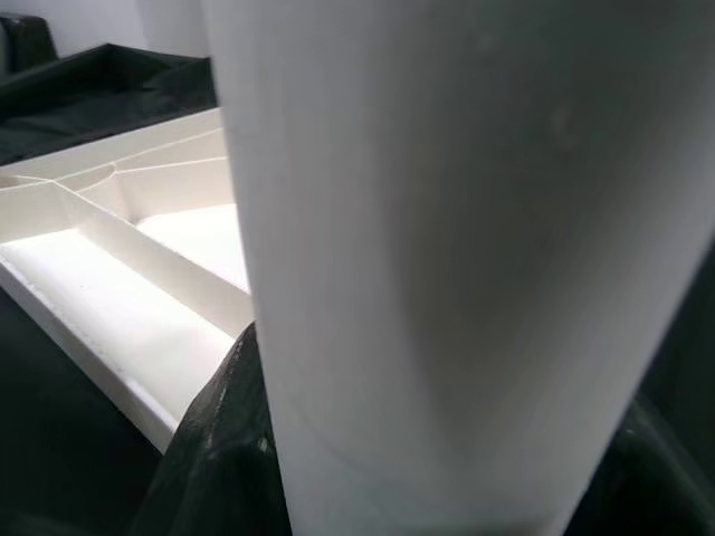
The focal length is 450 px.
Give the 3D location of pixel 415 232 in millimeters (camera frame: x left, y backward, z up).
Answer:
(-6, -50, 3)

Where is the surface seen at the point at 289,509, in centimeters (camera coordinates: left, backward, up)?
(1.0, -6.4, -3.6)

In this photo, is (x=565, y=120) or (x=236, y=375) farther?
(x=236, y=375)

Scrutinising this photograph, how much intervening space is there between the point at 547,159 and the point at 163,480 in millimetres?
60

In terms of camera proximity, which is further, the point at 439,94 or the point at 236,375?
the point at 236,375

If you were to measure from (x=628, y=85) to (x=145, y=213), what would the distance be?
297 mm

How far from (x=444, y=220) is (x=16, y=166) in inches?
12.61

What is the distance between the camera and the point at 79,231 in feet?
0.891

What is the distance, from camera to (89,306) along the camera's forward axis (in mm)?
212

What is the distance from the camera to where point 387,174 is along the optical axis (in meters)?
0.048

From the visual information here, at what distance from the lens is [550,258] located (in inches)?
2.01

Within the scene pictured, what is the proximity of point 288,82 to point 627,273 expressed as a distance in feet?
0.162

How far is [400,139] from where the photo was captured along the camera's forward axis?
4.6 cm

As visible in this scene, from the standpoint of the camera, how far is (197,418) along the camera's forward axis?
6.3 cm

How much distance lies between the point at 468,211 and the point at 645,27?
2.3cm

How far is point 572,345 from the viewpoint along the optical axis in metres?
0.058

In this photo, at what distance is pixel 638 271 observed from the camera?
65 mm

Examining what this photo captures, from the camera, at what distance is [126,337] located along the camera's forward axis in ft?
0.628

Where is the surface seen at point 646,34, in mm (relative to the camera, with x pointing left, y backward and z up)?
(-28, -43, 22)
